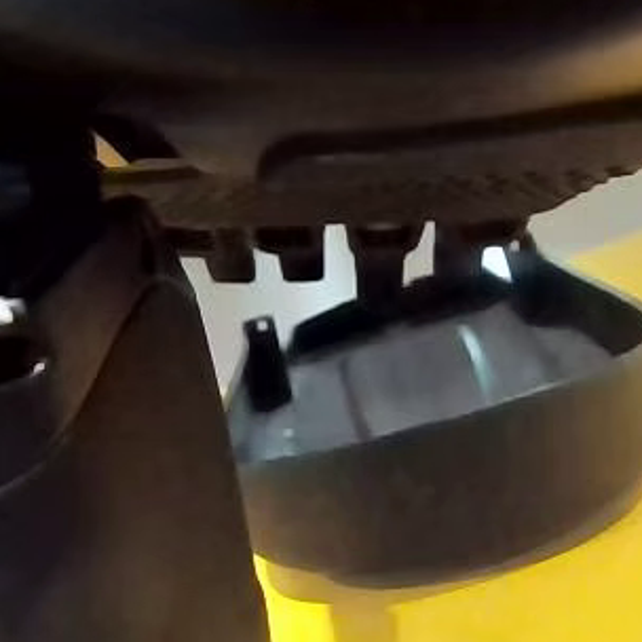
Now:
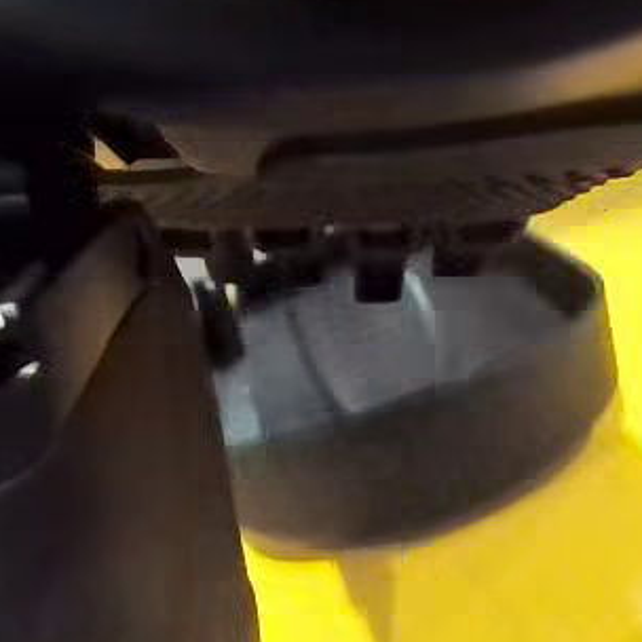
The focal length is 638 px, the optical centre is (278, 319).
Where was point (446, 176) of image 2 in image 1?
on the gripper
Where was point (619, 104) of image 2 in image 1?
on the gripper
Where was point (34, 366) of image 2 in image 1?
on the gripper
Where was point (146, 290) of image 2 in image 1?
on the gripper
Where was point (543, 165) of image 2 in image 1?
on the gripper
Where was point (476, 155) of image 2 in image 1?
on the gripper
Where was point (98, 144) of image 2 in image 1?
on the gripper
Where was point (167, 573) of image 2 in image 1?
on the gripper
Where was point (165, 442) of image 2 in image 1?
on the gripper
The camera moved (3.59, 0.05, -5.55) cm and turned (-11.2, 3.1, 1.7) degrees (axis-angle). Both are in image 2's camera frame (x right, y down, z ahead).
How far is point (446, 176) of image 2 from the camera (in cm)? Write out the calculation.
Same point in image 1: it moves with the camera, so can't triangulate
Estimated depth ≈ 6.8 cm
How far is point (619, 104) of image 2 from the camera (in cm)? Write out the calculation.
Same point in image 1: it moves with the camera, so can't triangulate
Estimated depth ≈ 5.6 cm
